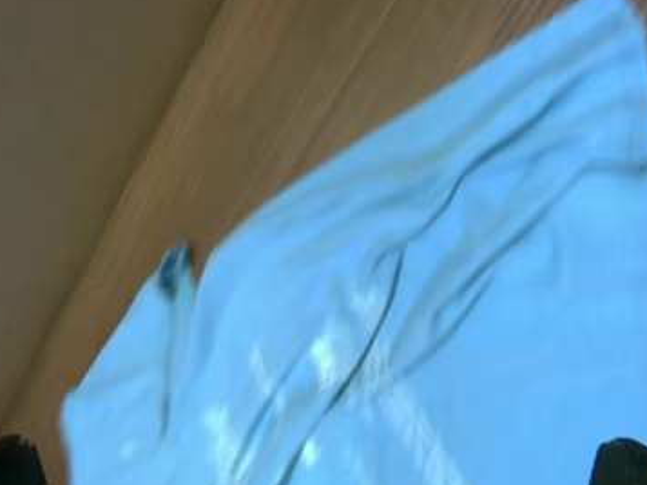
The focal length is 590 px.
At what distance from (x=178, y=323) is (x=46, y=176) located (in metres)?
0.19

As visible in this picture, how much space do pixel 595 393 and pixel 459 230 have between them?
0.465 feet

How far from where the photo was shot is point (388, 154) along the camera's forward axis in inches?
18.42

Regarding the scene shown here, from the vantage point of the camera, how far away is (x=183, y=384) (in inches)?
22.11

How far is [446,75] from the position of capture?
0.45m

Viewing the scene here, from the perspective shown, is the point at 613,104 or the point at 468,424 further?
the point at 468,424

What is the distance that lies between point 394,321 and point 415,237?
0.07 m

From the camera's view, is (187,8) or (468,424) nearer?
(468,424)

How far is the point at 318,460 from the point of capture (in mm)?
480

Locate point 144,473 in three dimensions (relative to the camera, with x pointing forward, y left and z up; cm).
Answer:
(58.0, 18.0, -23.2)

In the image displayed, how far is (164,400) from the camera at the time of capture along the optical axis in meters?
0.57

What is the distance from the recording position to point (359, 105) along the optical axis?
1.589 ft

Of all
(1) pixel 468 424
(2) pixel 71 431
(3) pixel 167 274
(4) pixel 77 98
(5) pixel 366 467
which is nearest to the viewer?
(1) pixel 468 424

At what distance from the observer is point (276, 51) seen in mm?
533

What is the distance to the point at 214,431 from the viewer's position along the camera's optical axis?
537mm

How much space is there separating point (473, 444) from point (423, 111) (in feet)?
0.82

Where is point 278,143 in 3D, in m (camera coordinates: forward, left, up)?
(0.525, 0.040, 0.088)

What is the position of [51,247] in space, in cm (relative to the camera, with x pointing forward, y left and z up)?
(61.3, 28.6, -0.5)

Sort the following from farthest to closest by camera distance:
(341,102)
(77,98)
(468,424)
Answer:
(77,98) > (341,102) > (468,424)

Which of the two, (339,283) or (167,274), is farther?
(167,274)

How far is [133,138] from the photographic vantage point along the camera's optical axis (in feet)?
2.00

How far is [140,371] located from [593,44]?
49.4cm

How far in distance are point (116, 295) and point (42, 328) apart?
0.12 m
